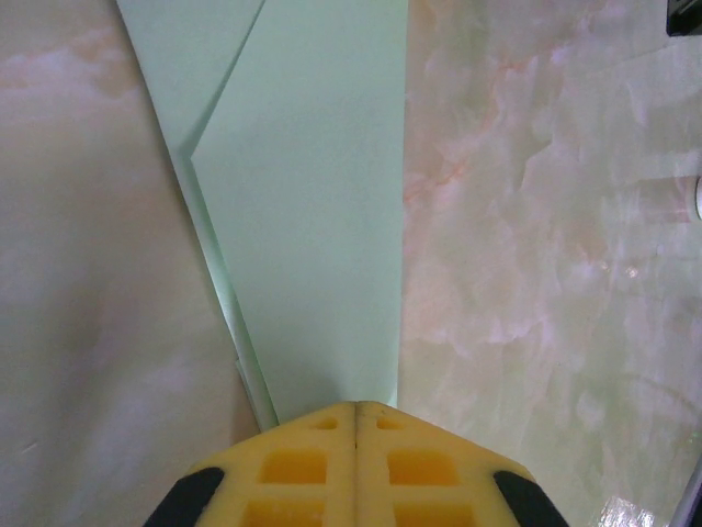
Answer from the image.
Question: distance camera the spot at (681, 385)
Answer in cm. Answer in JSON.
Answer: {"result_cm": 24.2}

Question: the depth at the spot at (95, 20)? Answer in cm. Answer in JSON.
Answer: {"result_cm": 6.6}

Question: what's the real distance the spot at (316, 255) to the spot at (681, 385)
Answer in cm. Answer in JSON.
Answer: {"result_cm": 25.7}

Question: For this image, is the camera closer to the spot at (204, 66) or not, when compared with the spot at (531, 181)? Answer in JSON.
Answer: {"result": true}

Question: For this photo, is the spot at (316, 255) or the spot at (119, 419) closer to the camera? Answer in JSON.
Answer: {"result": "spot at (119, 419)"}

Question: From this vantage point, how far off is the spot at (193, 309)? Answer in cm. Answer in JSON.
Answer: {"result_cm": 7.5}

